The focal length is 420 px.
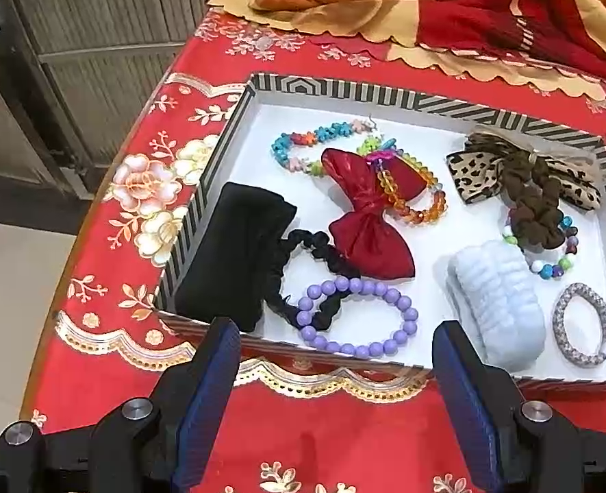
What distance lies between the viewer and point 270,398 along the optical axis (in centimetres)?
25.1

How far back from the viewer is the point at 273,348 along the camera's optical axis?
24.7cm

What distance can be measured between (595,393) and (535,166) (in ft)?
0.61

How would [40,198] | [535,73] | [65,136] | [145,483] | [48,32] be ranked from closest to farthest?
1. [145,483]
2. [535,73]
3. [48,32]
4. [65,136]
5. [40,198]

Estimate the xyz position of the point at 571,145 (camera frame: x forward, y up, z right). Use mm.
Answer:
(323, 92, 246)

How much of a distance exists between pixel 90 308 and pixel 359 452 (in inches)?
8.08

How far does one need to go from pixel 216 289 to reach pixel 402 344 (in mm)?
122

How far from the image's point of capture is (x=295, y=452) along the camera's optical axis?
23.3 centimetres

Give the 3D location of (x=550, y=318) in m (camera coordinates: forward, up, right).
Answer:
(0.262, -0.053, 0.176)

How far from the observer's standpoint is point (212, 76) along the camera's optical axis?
407 millimetres

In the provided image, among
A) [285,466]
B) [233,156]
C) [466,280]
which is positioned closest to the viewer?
[285,466]

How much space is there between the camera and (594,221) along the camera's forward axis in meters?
0.30

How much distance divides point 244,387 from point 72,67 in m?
1.00

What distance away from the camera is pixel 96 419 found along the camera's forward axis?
241 millimetres

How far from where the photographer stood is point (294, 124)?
1.189 feet

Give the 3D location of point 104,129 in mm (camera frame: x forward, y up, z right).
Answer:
(1099, 332, -582)

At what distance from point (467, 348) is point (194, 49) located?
43.1cm

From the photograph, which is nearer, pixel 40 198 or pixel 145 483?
pixel 145 483

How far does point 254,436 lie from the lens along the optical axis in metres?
0.24

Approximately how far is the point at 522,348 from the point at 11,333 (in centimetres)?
141.4

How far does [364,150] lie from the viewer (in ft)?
1.11

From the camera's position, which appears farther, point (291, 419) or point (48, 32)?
point (48, 32)

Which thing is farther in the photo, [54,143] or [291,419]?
[54,143]
